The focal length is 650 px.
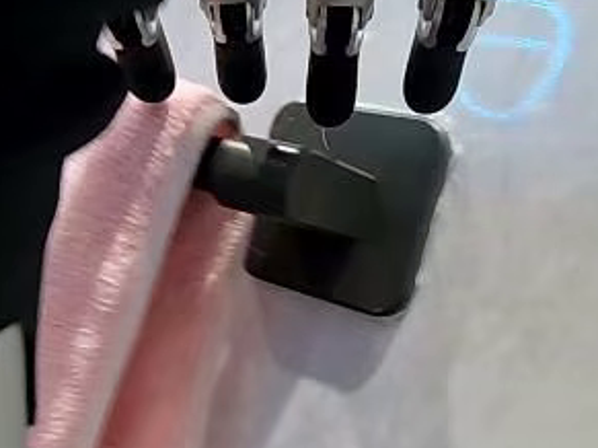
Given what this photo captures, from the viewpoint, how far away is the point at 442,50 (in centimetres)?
16.1

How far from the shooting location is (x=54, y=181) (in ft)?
0.211

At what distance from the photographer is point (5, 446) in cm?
7.2

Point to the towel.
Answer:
(122, 383)

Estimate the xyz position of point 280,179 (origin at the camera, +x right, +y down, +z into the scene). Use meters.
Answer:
(-0.006, -0.013, 0.196)

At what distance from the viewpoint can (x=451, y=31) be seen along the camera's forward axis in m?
0.155

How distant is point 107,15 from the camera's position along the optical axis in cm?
6.1

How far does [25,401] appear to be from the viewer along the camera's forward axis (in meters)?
0.074

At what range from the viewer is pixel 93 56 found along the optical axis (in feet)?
0.203

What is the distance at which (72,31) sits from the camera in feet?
0.189

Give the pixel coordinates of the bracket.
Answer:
(348, 206)
